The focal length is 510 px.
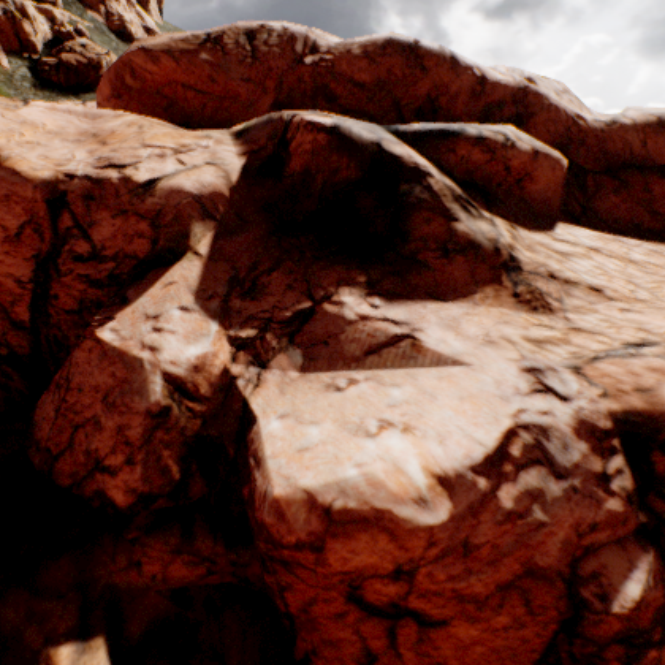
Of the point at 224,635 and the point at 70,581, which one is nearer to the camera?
the point at 70,581

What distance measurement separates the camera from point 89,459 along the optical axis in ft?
36.5

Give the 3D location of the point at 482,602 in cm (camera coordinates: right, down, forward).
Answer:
(247, 454, 955)

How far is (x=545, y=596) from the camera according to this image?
9.55 metres

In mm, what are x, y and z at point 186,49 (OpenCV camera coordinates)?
(-6708, -12968, 21407)

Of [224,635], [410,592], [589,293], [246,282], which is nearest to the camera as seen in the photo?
[410,592]

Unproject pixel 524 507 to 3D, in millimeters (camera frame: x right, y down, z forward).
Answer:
(3169, 2891, 9385)

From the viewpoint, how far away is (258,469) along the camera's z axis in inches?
402

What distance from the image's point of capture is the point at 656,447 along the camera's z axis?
1079 cm

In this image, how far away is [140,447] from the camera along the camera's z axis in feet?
35.4

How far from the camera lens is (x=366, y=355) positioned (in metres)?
13.0

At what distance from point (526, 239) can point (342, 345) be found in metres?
7.81

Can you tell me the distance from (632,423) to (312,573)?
6919 millimetres

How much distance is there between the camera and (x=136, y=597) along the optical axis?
1058cm

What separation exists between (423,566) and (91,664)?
249 inches

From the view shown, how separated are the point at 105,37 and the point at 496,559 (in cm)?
7686

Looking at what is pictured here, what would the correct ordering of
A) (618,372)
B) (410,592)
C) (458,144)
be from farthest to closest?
(458,144) → (618,372) → (410,592)

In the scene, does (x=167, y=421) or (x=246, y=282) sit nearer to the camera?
(x=167, y=421)

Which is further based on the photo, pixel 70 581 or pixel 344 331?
pixel 344 331

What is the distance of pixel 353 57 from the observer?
20979 millimetres

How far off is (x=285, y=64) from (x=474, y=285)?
14.1 m

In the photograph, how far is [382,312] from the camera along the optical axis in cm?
1378

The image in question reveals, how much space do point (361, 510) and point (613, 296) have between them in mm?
10517
